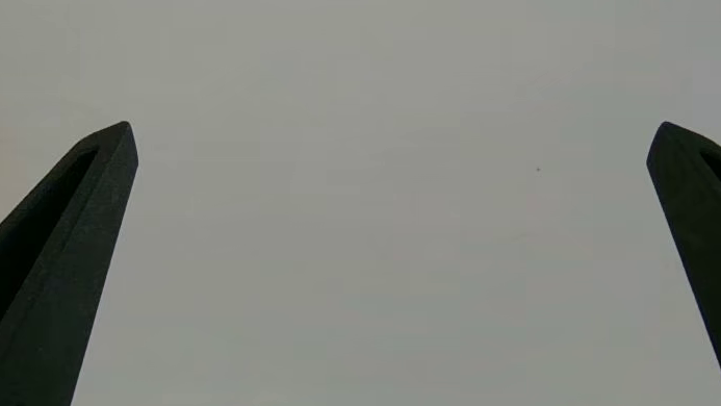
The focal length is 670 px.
<question>Estimate the camera's range to the point at (155, 375). A rough figure will do.</question>
<answer>I'd say 0.28 m.</answer>
<question>What's the 3D distance the point at (155, 375) to the point at (601, 9)? A rough figure will do.</question>
<answer>It's about 0.43 m.</answer>
<question>Straight-line distance, the point at (590, 324) to the point at (433, 2)? A rough figure will do.</question>
<answer>The distance is about 0.30 m.</answer>
<question>Need to know the nearer one: the point at (601, 9) or the point at (66, 240).</question>
<answer>Pretty sure it's the point at (66, 240).</answer>
<question>how much further is the point at (433, 2) than the point at (220, 362) from the cam
A rough figure will do.</question>
<answer>Approximately 0.23 m.</answer>
<question>Is the point at (633, 312) more than 0.6 m from where the picture was taken? (Y/N)</question>
<answer>N</answer>
